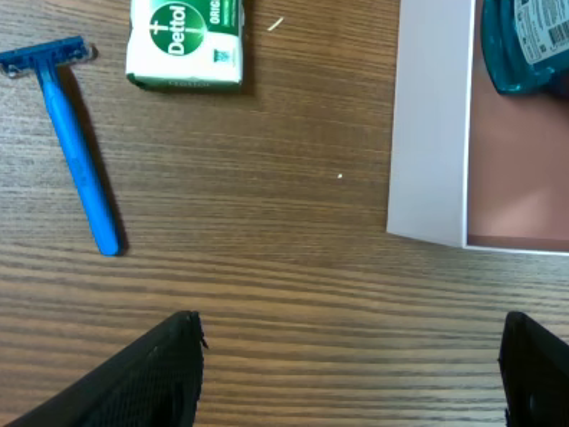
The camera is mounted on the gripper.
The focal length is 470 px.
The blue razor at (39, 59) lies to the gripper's left.
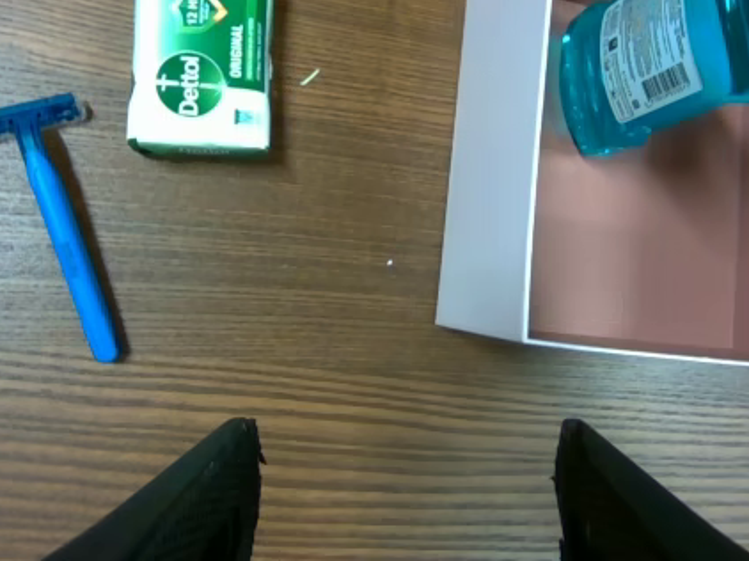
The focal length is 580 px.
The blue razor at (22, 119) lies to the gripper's left.
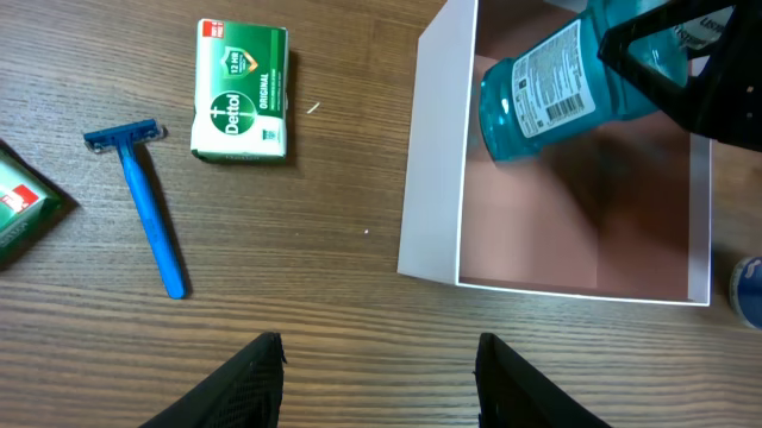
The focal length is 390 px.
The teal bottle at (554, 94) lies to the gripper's right.
